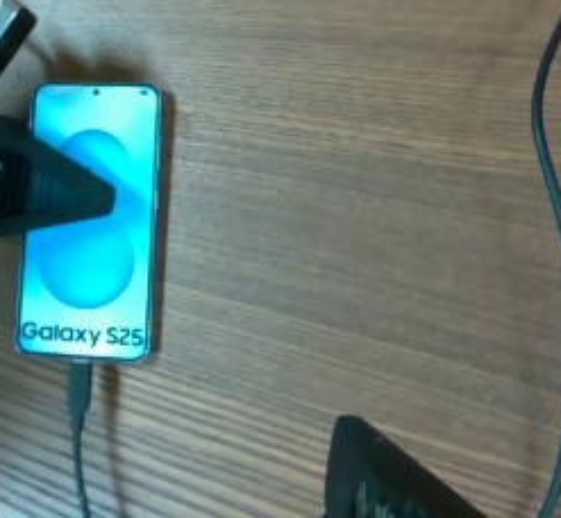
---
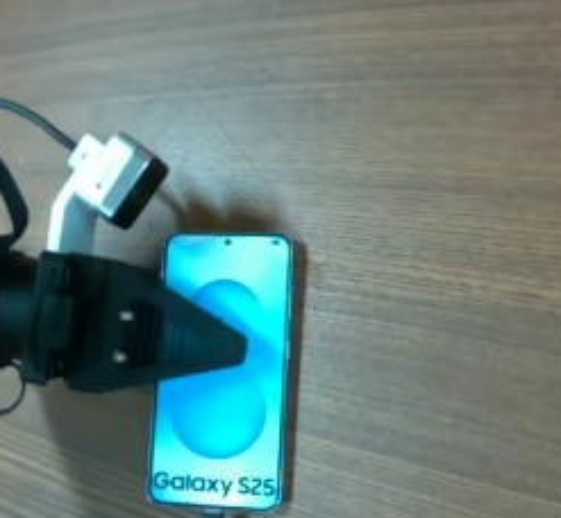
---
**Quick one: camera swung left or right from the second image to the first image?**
Right.

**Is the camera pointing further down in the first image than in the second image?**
Yes.

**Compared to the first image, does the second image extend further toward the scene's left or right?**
Left.

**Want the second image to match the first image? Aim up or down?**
Down.

